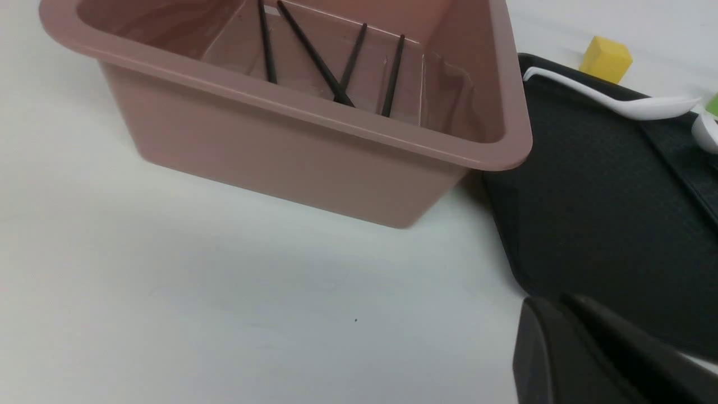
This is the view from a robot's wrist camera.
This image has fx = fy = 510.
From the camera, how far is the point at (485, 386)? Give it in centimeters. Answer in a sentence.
The camera sees the point at (485, 386) at a depth of 24.7cm.

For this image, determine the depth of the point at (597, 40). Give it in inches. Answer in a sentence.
The point at (597, 40) is at a depth of 20.1in.

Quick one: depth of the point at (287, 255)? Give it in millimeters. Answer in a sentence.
Measured from the camera, the point at (287, 255) is 268mm away.

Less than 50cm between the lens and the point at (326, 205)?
yes

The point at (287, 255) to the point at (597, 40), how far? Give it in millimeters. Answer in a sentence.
Measured point to point, the point at (287, 255) and the point at (597, 40) are 414mm apart.

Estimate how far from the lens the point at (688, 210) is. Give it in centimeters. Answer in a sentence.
The z-distance from the camera to the point at (688, 210) is 39.6cm.

